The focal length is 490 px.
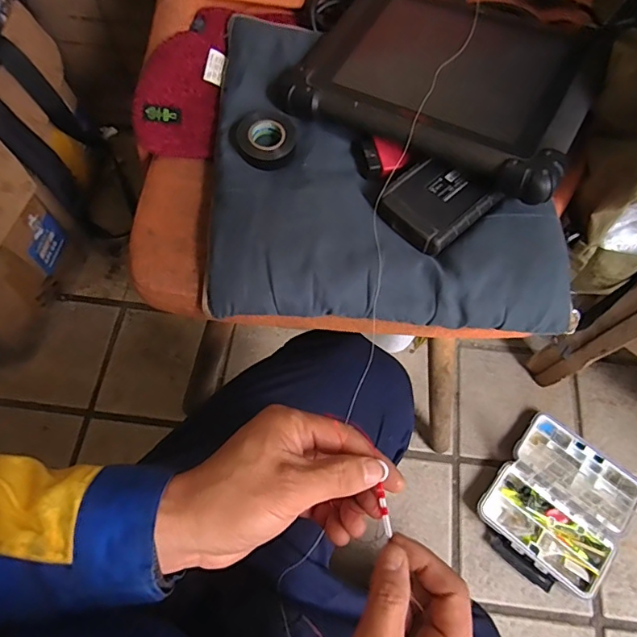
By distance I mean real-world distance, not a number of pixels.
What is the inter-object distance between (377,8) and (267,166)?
230 mm

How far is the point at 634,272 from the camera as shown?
603 millimetres

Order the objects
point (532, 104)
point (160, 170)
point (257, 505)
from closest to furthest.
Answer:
point (257, 505) → point (532, 104) → point (160, 170)

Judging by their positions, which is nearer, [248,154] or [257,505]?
[257,505]

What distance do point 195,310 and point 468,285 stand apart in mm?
270

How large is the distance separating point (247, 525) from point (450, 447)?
2.011ft

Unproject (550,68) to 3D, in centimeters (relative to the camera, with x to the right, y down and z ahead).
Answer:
(23.2, -25.1, 49.0)

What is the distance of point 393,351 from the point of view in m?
0.880

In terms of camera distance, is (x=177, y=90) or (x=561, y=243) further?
(x=177, y=90)

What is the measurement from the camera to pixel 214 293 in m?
0.473

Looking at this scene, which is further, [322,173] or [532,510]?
[532,510]

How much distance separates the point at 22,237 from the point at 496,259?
2.437 feet

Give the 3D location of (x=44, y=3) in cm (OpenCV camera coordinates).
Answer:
(-48.0, -55.2, 85.7)

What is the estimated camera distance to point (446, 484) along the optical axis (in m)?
0.810

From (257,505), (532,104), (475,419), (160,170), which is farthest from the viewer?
(475,419)

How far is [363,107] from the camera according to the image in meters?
0.493

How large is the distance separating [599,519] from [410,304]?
0.557 metres

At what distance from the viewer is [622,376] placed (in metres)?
0.891

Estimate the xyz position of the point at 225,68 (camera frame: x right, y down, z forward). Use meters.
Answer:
(-0.106, -0.285, 0.556)

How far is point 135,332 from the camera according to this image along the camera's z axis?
0.911 meters

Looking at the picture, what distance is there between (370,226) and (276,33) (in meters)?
0.264

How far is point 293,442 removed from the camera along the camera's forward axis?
1.033 feet

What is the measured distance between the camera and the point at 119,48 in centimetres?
92.0
